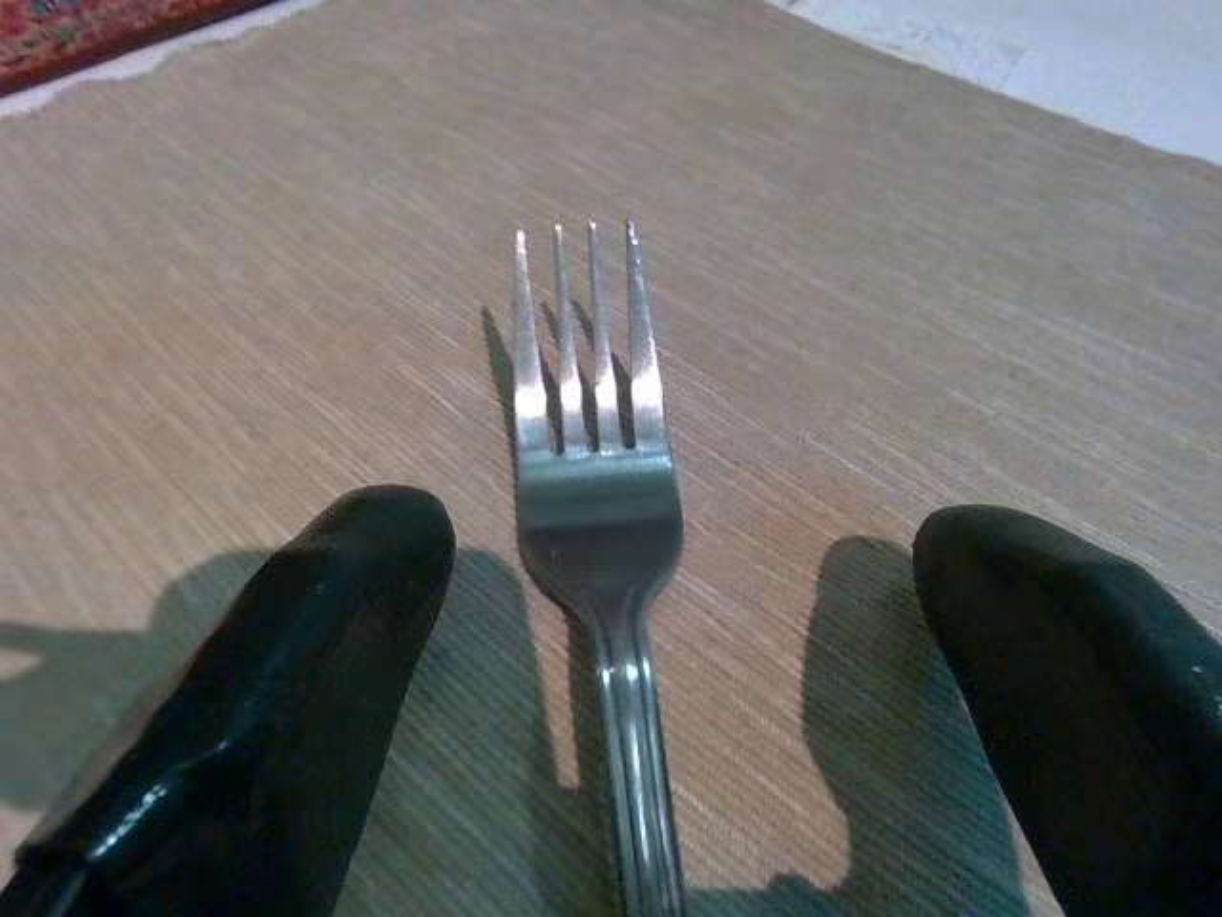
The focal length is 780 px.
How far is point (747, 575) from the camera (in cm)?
11.8
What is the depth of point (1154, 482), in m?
0.129
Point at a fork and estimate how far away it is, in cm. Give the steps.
Pixel: (600, 520)
Edges: (531, 574), (674, 567)
Size in pixels = √((674 - 531)² + (574 - 567)²) = 143 px
Real size ≈ 2.1 cm
Distance from the camera = focal length · real size / size in pixels = 780 · 2.1 / 143 = 11.5 cm
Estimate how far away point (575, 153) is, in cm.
19.3
